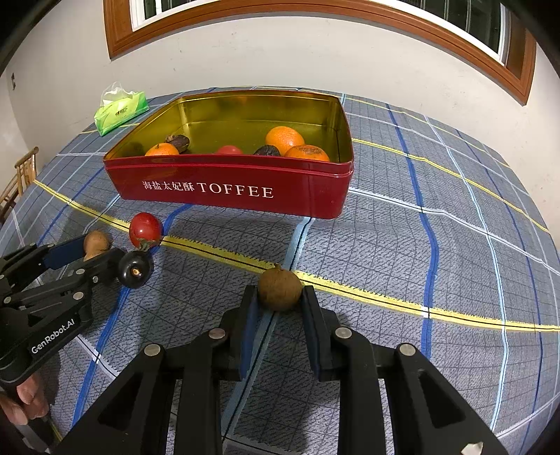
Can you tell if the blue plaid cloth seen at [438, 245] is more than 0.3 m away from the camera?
no
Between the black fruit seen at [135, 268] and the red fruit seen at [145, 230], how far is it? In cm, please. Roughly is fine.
3
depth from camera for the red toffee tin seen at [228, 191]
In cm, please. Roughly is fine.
16
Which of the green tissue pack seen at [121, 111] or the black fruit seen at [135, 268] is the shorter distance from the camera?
black fruit
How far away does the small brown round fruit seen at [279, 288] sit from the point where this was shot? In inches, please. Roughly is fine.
4
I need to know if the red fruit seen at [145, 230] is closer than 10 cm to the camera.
no
